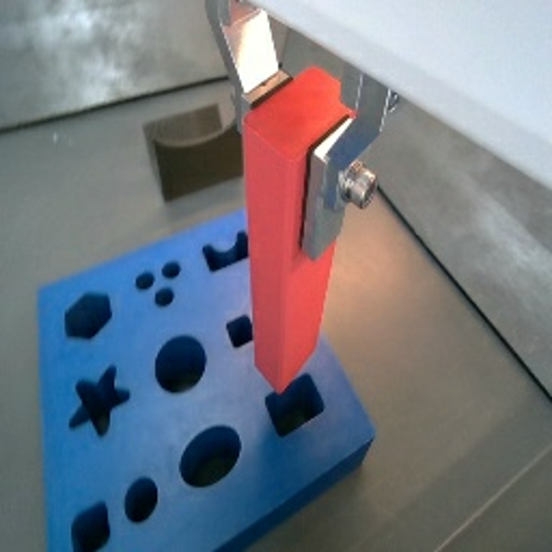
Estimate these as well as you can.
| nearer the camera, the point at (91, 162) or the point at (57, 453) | the point at (57, 453) |
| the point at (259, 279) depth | 17.4 cm |
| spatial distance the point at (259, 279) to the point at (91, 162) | 44.9 cm |
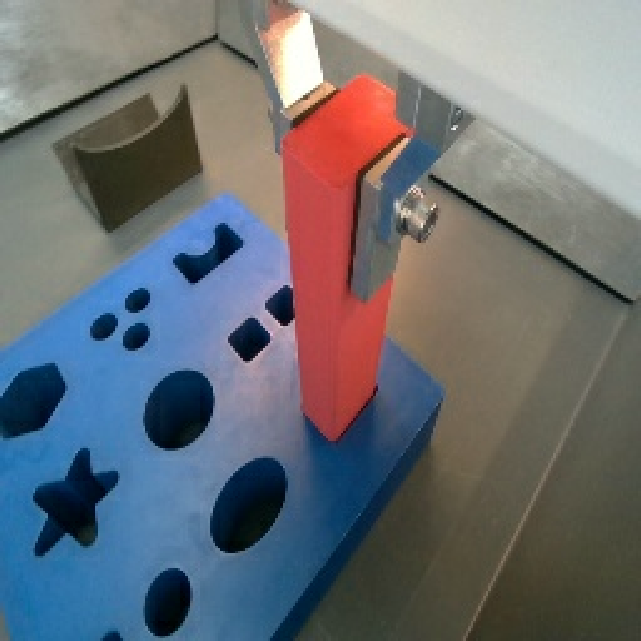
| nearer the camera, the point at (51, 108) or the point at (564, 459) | the point at (564, 459) |
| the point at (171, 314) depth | 27.8 cm |
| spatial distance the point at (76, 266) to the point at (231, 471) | 26.8 cm |
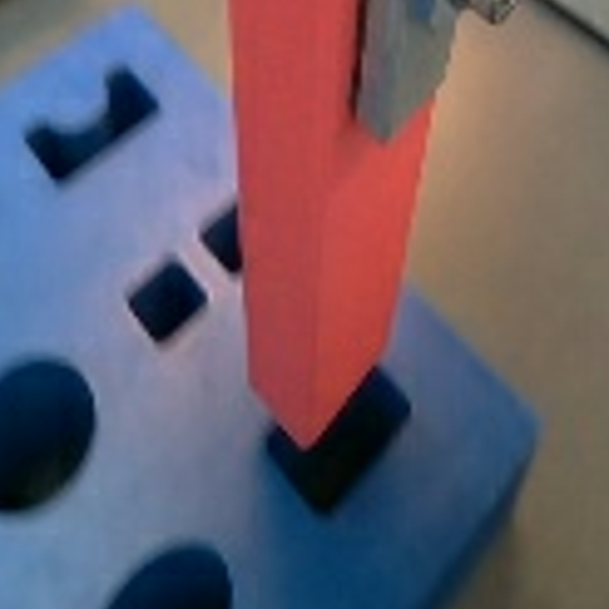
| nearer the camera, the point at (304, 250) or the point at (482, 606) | the point at (304, 250) |
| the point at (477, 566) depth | 28.5 cm |
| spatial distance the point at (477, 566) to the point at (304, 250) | 15.3 cm |
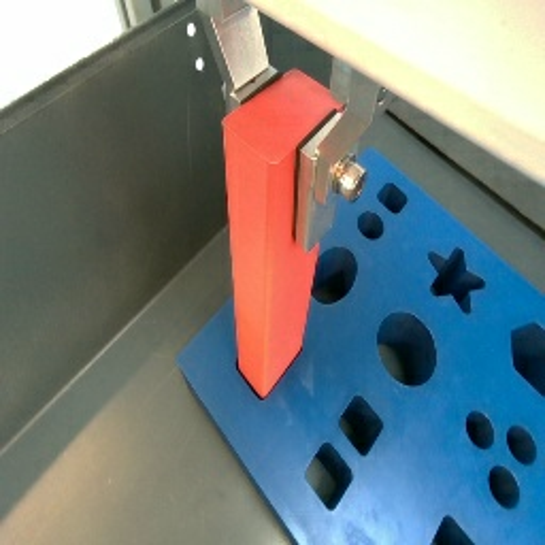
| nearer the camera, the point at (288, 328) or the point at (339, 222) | the point at (288, 328) |
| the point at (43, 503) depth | 23.5 cm |
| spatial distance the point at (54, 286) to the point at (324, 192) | 21.1 cm |
